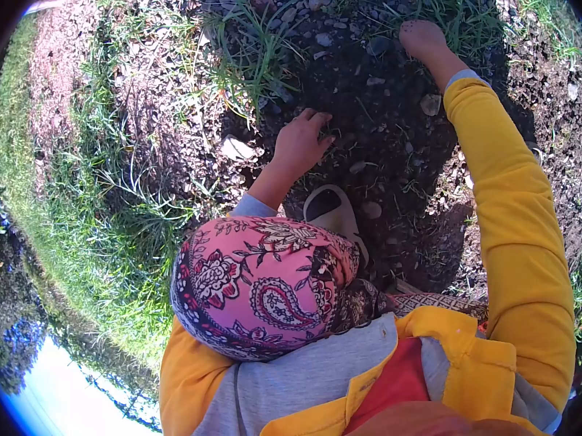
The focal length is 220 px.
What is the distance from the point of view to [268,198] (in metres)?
0.348

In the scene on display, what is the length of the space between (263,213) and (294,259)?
165 mm

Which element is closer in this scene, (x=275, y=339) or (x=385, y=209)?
(x=275, y=339)

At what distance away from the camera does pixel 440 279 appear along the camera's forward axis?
56.1 centimetres

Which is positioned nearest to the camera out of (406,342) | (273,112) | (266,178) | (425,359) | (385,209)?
(425,359)

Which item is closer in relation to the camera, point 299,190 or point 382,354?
point 382,354

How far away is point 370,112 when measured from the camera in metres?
0.371

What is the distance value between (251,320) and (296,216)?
1.317 feet

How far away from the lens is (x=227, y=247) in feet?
0.530

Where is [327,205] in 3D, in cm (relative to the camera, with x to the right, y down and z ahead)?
(7.7, -2.6, 46.6)

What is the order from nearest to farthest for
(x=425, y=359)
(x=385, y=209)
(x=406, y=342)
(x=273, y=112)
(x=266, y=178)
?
(x=425, y=359)
(x=406, y=342)
(x=266, y=178)
(x=273, y=112)
(x=385, y=209)

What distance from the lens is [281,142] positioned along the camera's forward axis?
1.149 feet

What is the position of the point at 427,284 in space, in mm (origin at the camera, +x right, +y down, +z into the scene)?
(422, 207, 579)

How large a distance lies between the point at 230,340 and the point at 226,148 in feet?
1.343

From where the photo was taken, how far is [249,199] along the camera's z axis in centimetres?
32.9

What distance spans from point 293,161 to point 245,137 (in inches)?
7.83

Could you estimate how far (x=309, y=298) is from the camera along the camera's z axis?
0.539 ft

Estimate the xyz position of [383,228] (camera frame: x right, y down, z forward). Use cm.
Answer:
(22.6, 2.6, 51.2)

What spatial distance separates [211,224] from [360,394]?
18.0 centimetres

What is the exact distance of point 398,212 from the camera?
19.11 inches

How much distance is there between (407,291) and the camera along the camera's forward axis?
536mm

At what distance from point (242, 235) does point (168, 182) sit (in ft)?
1.765

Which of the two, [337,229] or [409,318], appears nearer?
[409,318]
